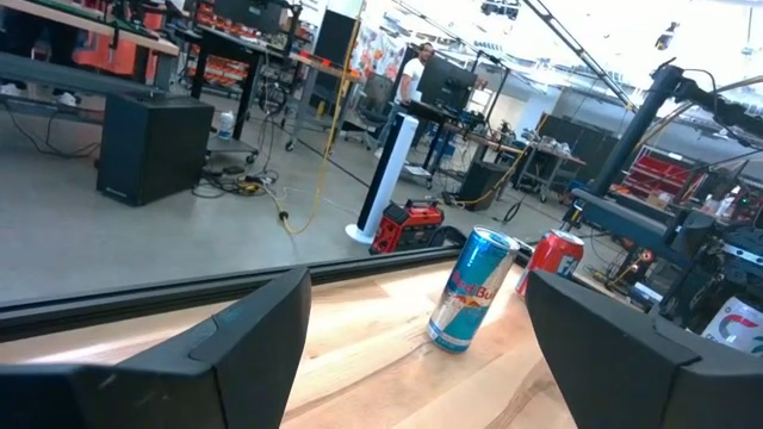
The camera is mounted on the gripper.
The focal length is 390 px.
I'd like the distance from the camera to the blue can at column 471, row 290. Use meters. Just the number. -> 0.392
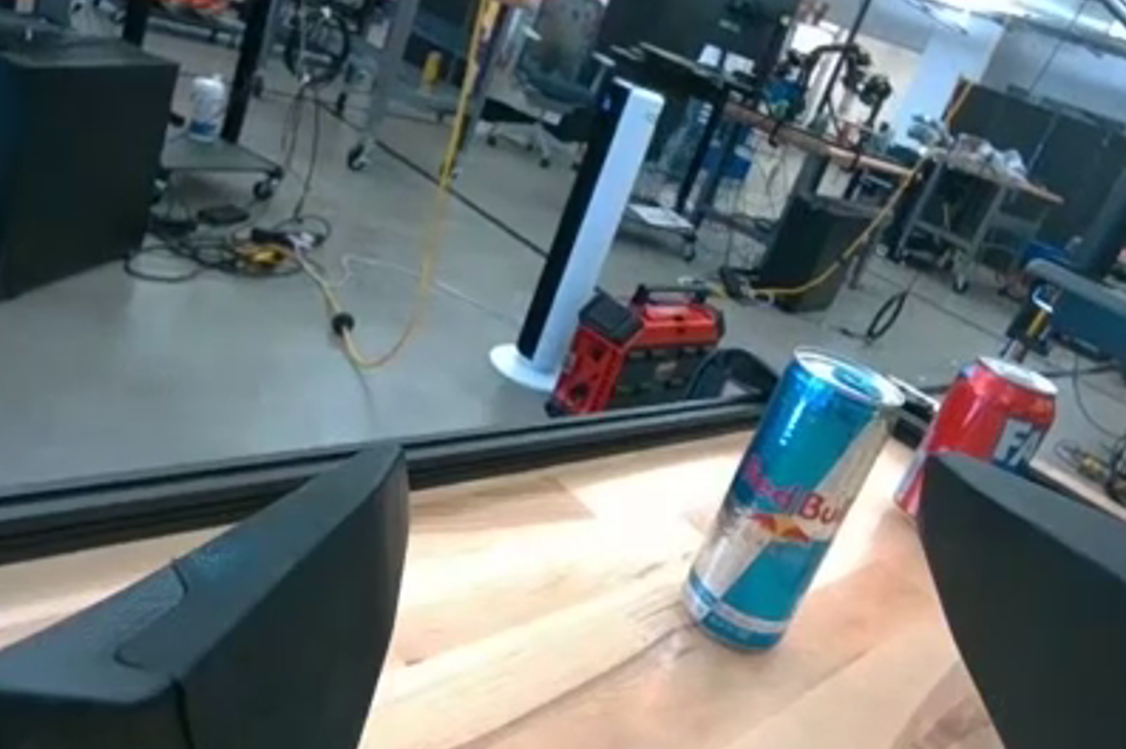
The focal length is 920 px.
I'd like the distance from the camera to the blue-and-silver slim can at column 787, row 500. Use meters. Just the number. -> 0.390
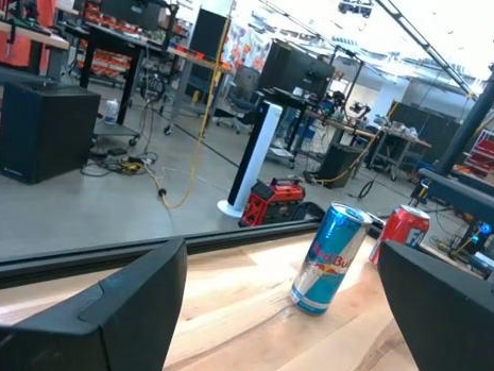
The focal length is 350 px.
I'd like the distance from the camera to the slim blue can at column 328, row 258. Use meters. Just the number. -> 0.392
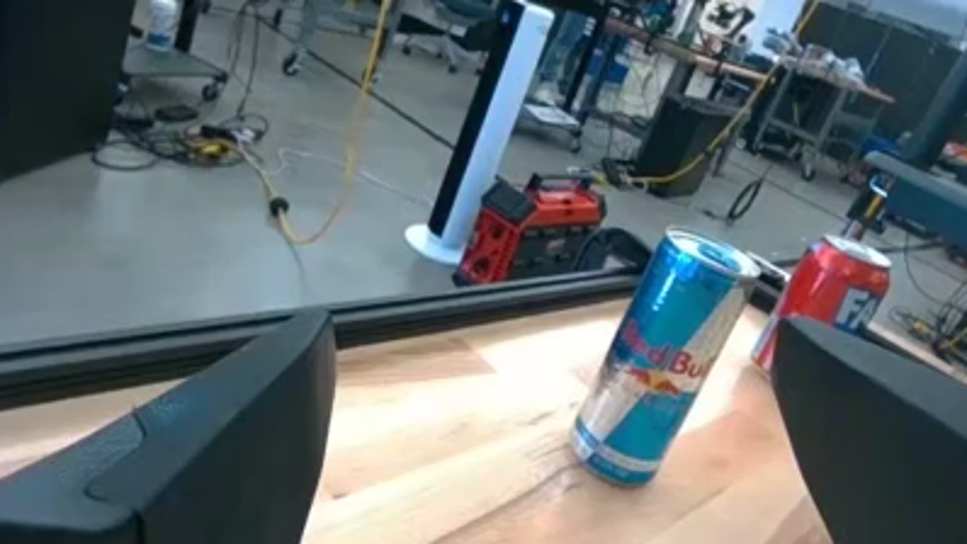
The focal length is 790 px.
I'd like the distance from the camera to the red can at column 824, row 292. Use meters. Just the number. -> 0.579
